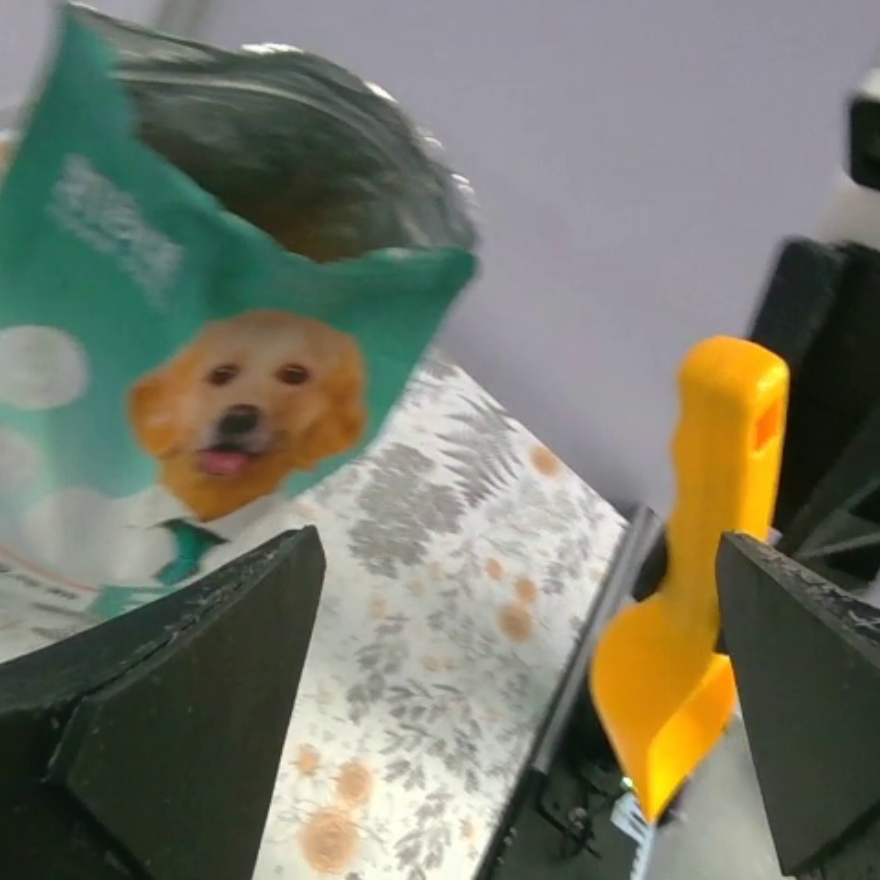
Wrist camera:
Measured left/right from the fingertips, the pouch located at (228, 239) sits 105 mm to the left.
Measured left/right from the fingertips, the rounded orange plastic scoop located at (660, 679) sits 47 mm to the right.
To be level with the pouch located at (228, 239), the gripper must still advance 156 mm.
